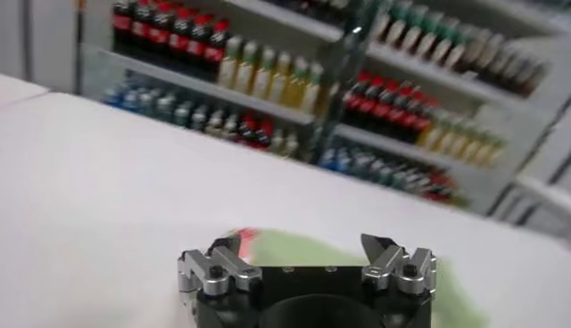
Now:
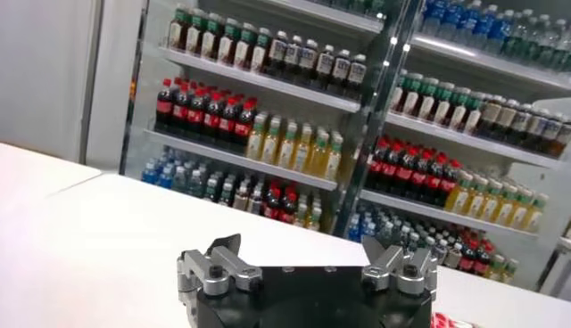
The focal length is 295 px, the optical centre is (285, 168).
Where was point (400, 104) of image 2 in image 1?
[384, 35]
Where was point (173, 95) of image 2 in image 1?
[132, 9]
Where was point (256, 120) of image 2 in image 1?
[229, 45]
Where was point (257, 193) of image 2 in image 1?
[230, 125]
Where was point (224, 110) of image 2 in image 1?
[192, 31]
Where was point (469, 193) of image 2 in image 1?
[439, 132]
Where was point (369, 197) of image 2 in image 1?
[345, 132]
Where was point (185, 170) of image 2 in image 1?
[151, 98]
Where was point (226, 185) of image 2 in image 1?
[196, 116]
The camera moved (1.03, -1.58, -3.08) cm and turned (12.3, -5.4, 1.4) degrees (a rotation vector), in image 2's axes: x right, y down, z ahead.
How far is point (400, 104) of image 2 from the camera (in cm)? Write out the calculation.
Same point in image 1: (384, 35)
Lens distortion: small
Without the rotation = (384, 35) rotated by (-12.3, 5.4, -1.4) degrees = (405, 100)
Parallax in x = 405 - 400 = 5 px, too small to triangulate
Depth ≈ 131.4 cm
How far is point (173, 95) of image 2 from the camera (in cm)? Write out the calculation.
Same point in image 1: (132, 9)
Lens distortion: small
Without the rotation = (132, 9) rotated by (-12.3, 5.4, -1.4) degrees = (174, 91)
Parallax in y = 91 - 95 = -4 px, too small to triangulate
Depth ≈ 129.4 cm
